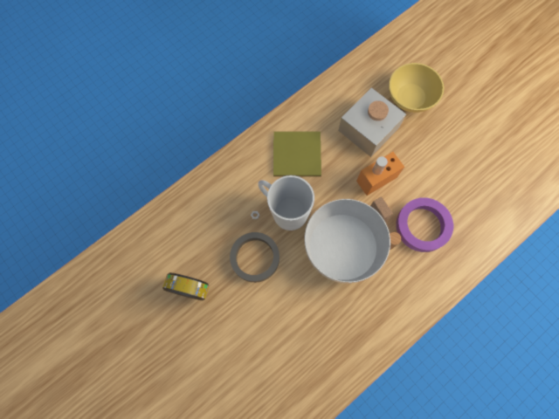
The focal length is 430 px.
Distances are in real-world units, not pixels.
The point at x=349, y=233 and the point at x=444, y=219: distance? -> 0.194 m
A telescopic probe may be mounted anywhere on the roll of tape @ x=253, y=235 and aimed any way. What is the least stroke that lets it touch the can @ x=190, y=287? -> 0.056 m
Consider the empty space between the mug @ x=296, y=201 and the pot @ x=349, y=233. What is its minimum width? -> 0.007 m
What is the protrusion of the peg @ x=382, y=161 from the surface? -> 0.046 m
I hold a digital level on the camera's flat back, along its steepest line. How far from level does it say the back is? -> 17°
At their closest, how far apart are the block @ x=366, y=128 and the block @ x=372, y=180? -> 0.029 m
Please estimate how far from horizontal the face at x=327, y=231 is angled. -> 0°
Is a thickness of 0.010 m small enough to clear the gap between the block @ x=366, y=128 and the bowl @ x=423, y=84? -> yes
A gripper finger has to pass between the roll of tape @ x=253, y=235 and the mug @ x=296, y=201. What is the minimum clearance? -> 0.032 m
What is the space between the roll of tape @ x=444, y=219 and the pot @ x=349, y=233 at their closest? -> 0.041 m
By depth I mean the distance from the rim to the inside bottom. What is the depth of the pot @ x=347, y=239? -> 0.068 m
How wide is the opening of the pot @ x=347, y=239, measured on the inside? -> 0.161 m
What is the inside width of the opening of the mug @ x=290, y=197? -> 0.083 m
